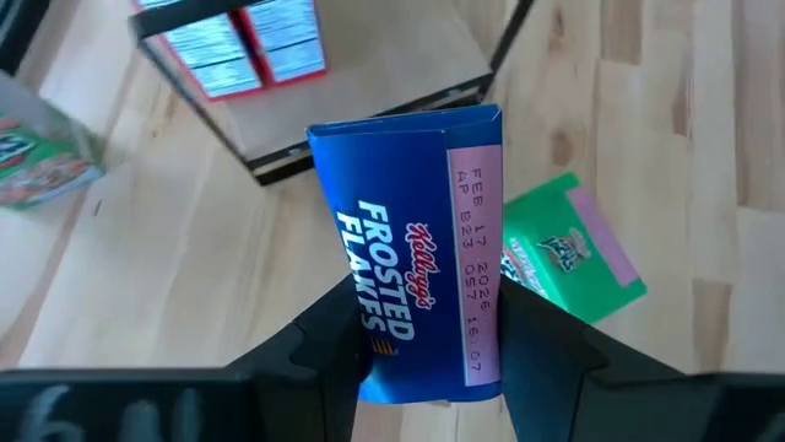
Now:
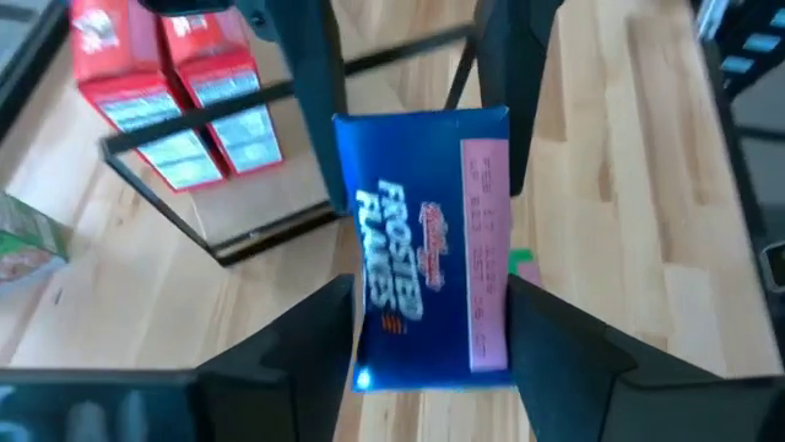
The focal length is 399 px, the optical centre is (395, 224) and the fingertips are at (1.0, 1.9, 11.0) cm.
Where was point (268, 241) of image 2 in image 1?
[307, 161]
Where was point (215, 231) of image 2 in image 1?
[252, 145]
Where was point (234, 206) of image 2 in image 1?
[272, 120]
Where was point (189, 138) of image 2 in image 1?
[225, 33]
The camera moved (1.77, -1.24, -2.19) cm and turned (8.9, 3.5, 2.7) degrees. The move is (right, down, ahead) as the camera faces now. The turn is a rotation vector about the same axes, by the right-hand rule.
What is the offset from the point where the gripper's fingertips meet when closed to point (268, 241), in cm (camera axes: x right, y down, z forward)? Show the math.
Same point in image 1: (307, 161)
Lens distortion: small
Without the rotation = (307, 161) rotated by (-8.9, -3.5, -2.7) degrees = (281, 228)
Parallax in x = 281 − 268 = 13 px
Pixels from centre = 281 − 395 = -114 px
Depth = (focal length × move right − pixels from centre × move ahead) ÷ parallax = (399 × 1.77 − (-114) × (-2.19)) ÷ 13 = (706.23 − 249.66) ÷ 13 = 456.57 ÷ 13 = 35.1 cm
Right of the camera = (x − centre x) × depth ÷ focal length = (268 − 395) × 35.1 ÷ 399 = -11.2 cm
Down from the camera = (y − centre y) × depth ÷ focal length = (241 − 224) × 35.1 ÷ 399 = 1.5 cm
Offset = (right, down, depth) − fingertips = (-11.2, 1.5, 35.1) − (1.0, 1.9, 11.0) = (-12.2, -0.4, 24.1) cm
Between the fingers? no
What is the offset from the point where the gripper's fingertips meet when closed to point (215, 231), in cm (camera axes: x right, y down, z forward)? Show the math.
Same point in image 1: (252, 145)
Lens distortion: small
Without the rotation = (252, 145) rotated by (-8.9, -3.5, -2.7) degrees = (224, 214)
Parallax in y = 214 − 231 = -17 px
Pixels from centre = 214 − 224 = -10 px
Depth = (focal length × move down − pixels from centre × move ahead) ÷ parallax = (399 × (-1.24) − (-10) × (-2.19)) ÷ (-17) = (-494.76 − 21.9) ÷ (-17) = -516.66 ÷ (-17) = 30.4 cm
Right of the camera = (x − centre x) × depth ÷ focal length = (215 − 395) × 30.4 ÷ 399 = -13.7 cm
Down from the camera = (y − centre y) × depth ÷ focal length = (231 − 224) × 30.4 ÷ 399 = 0.5 cm
Offset = (right, down, depth) − fingertips = (-13.7, 0.5, 30.4) − (1.0, 1.9, 11.0) = (-14.7, -1.4, 19.4) cm
Between the fingers? no
